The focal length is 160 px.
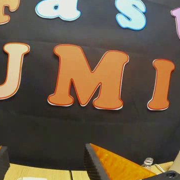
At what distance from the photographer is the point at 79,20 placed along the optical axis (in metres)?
0.709

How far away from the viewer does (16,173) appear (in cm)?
57.6

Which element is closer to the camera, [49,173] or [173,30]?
[49,173]

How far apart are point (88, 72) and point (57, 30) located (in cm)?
26.4

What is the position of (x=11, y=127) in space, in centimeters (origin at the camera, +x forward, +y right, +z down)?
(67.6, -36.0, 21.0)

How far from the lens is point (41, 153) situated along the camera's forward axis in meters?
0.712

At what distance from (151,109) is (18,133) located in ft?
2.148

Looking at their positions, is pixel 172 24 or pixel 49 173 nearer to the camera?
pixel 49 173

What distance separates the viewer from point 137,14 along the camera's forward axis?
29.47 inches

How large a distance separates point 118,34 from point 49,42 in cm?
33.5

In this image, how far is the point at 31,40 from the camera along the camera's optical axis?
670 mm

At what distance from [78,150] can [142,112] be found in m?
0.363

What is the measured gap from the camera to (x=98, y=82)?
713 mm

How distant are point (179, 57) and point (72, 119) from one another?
67.8 centimetres

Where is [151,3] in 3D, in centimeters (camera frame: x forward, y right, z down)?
(76.9, 41.0, -54.3)

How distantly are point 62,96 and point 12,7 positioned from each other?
58.9cm

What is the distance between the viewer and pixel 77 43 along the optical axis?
2.303 feet

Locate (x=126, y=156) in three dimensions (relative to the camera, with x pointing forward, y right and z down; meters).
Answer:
(0.746, 0.209, 0.381)

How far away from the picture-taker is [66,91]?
2.283ft

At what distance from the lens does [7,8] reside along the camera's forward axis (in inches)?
26.14
